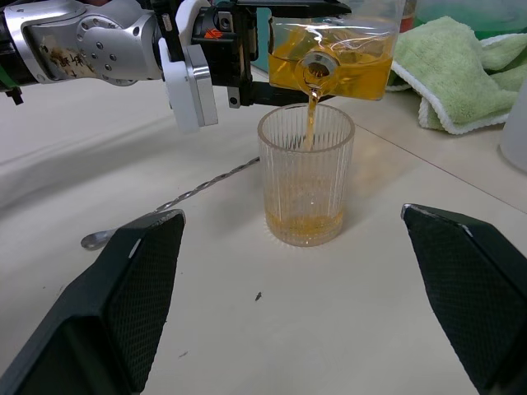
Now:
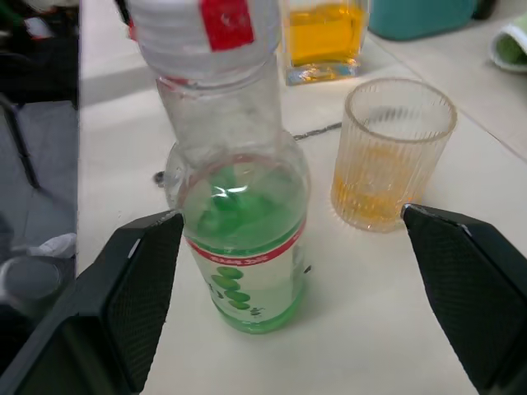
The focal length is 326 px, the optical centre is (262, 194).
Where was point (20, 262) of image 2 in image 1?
out of view
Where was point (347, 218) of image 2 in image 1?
[285, 239]
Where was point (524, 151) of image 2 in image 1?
[418, 150]
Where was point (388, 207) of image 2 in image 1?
[320, 220]
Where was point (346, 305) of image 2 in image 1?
[303, 321]
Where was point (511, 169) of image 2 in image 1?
[413, 167]
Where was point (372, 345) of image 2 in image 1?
[337, 352]
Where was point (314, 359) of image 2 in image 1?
[285, 384]
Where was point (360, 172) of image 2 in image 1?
[286, 190]
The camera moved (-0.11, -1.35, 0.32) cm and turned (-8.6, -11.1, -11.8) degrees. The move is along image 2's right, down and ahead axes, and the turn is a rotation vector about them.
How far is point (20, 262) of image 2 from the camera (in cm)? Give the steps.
Match in image 1: out of view, so can't triangulate
Estimated depth ≈ 39.1 cm
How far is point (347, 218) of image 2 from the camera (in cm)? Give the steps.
Match in image 1: (285, 239)
Lens distortion: small
Corrected for the turn = (285, 239) rotated by (8.6, 11.1, 11.8) degrees = (344, 201)
Shift in y = 201 − 218 = -17 px
Pixels from centre = 201 − 194 = 7 px
Depth = (focal length × move down − pixels from centre × move ahead) ÷ shift = (326 × (-1.35) − 7 × 0.32) ÷ (-17) = (-440.1 − 2.24) ÷ (-17) = -442.34 ÷ (-17) = 26.0 cm
